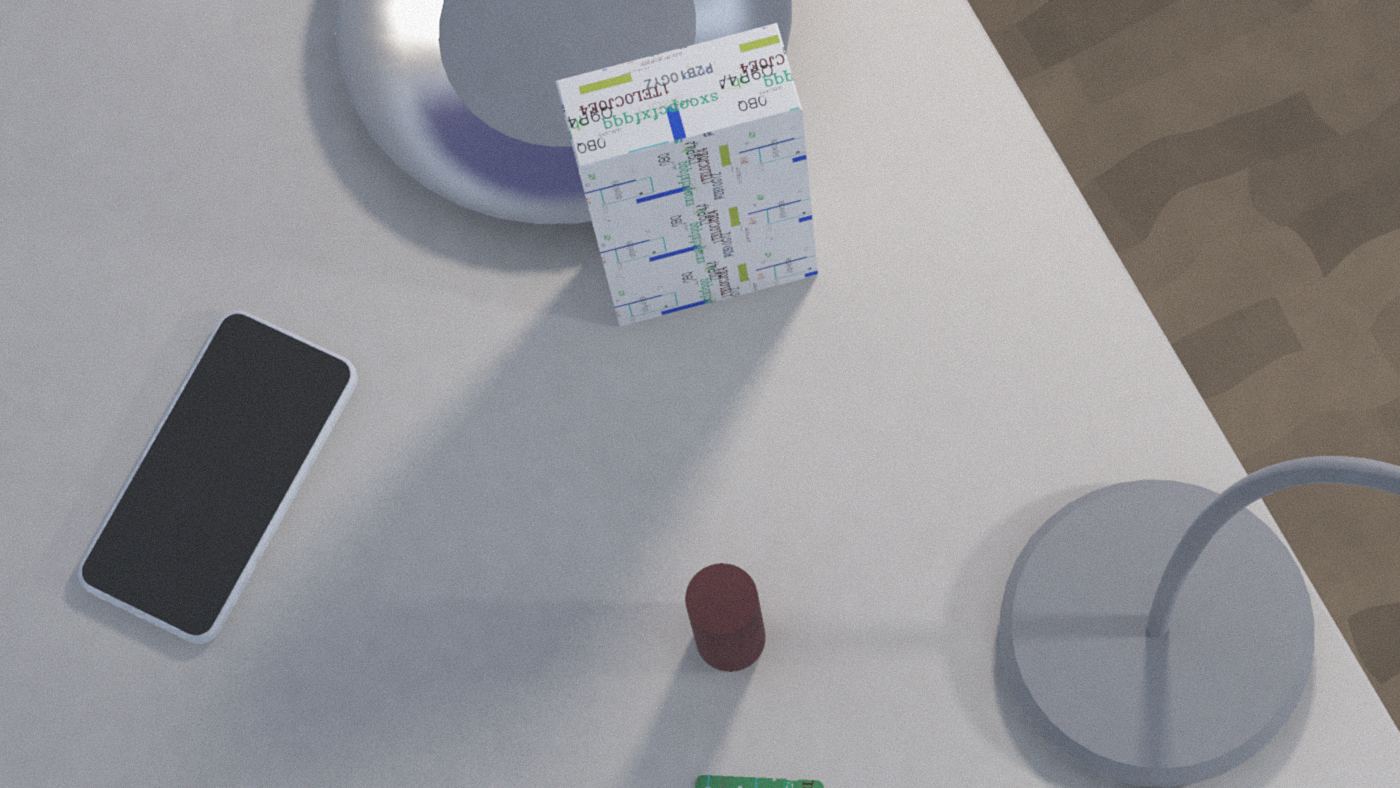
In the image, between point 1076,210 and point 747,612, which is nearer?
point 747,612

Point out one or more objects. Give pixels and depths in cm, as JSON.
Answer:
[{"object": "box", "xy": [694, 173], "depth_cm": 136.5}]

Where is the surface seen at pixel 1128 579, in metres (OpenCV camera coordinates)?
(0.179, 0.078, 1.431)

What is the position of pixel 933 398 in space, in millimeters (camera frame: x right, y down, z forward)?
(101, 2, 1482)

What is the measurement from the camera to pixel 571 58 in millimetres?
1541

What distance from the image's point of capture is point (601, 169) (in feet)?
4.39

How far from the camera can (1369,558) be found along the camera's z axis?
2.22 meters

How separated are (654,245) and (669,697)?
19.1cm

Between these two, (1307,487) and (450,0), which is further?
(1307,487)

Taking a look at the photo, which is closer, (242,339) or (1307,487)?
(242,339)

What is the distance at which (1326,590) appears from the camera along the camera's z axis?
2219 millimetres

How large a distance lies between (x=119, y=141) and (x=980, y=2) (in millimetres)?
955

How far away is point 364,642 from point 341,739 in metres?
0.04

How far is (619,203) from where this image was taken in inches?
54.08

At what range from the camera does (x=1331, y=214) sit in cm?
230.3

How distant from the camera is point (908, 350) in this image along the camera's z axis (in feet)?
4.89

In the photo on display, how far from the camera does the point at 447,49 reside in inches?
60.90

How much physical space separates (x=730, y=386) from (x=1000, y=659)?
0.17m
